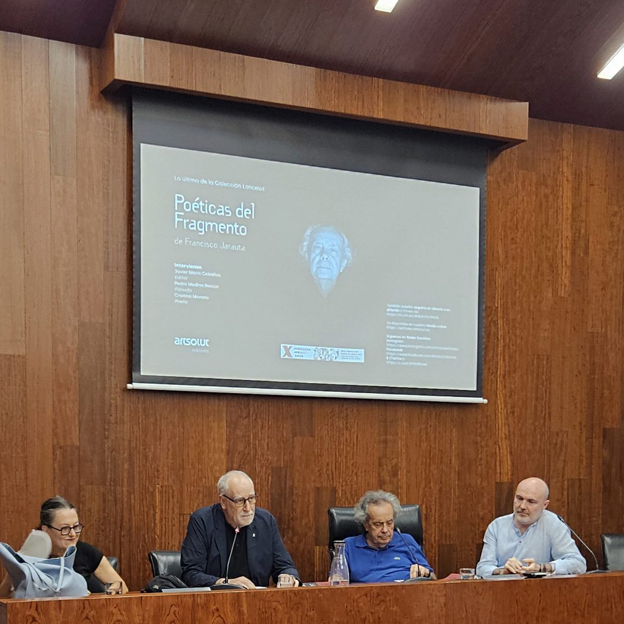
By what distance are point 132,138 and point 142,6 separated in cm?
65

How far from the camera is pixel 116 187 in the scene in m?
5.16

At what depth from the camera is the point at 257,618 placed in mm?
3424

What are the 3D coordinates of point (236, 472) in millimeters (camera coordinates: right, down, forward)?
(-327, 695, 4484)

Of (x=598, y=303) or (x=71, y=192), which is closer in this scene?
(x=71, y=192)

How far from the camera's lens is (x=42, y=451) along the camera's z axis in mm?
4887

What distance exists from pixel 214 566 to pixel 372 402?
62.1 inches

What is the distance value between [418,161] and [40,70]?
6.96ft

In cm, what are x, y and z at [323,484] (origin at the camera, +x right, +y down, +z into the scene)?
(6, 92, 552)

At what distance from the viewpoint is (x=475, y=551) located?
19.3ft

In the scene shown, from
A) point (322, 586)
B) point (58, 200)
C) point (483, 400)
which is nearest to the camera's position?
point (322, 586)

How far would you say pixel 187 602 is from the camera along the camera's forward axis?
3.33 metres

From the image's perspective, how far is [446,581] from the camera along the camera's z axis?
148 inches

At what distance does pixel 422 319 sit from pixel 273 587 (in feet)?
7.63

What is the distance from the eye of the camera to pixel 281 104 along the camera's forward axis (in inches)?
211

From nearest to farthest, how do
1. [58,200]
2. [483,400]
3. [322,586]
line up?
[322,586], [58,200], [483,400]

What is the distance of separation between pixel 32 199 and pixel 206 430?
56.3 inches

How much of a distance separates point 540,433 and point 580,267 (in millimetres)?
1059

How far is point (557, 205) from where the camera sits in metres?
6.30

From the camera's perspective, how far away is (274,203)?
18.0 ft

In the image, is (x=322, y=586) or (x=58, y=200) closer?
(x=322, y=586)

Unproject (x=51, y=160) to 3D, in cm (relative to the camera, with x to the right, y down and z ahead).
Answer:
(-127, -74, 502)

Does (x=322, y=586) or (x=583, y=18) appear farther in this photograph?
(x=583, y=18)
